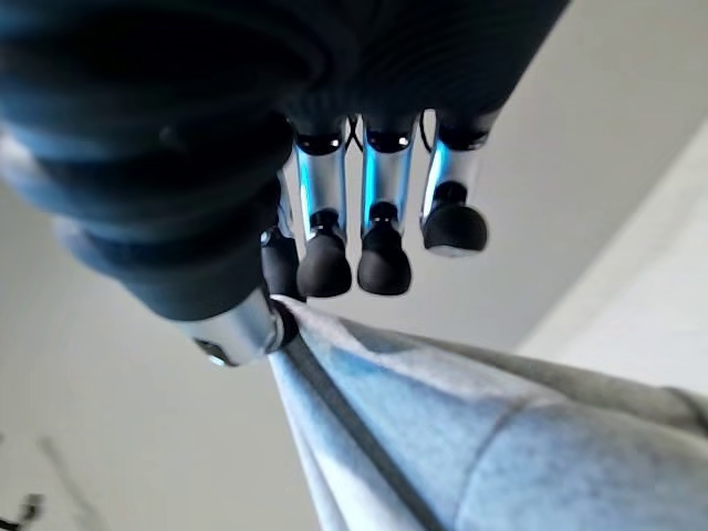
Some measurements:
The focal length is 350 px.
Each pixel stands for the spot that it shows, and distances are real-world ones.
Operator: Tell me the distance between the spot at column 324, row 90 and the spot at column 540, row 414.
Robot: Best guess: 7.2 cm.
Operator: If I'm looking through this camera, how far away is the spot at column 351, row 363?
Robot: I'd say 9.2 cm.
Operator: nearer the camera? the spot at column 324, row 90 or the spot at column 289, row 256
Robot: Looks like the spot at column 324, row 90.
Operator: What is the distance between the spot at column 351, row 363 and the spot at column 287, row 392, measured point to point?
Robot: My estimate is 2.5 cm.
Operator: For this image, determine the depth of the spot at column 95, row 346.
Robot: It's roughly 68.0 cm from the lens.
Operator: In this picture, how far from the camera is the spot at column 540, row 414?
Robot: That's 6.1 cm.
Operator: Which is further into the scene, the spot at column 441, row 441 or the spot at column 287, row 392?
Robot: The spot at column 287, row 392, I'd say.
